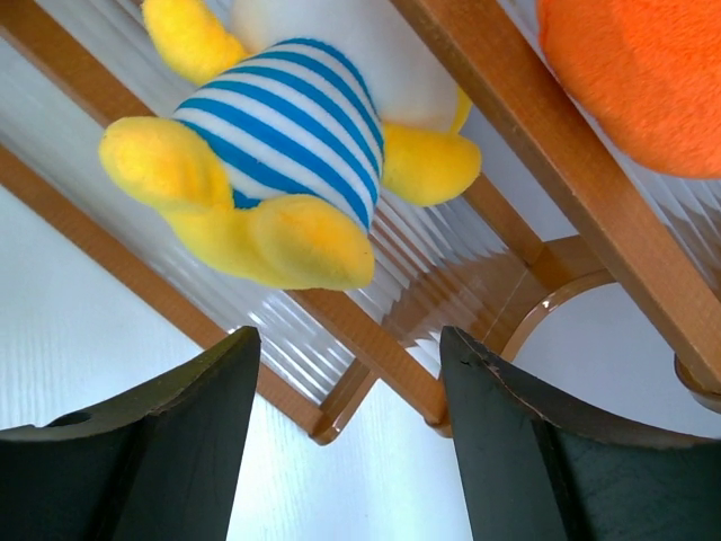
**From the camera's view, does the rail at (530, 124) add to the count of things on the gripper's left side?**
No

**Mirror this picture across its horizontal midline: is the orange-shorted doll at (642, 78) now right or left of centre?**
Right

**Were the rail at (530, 124) moved across to the gripper's other side, would it appear right of the gripper in the image?**
No

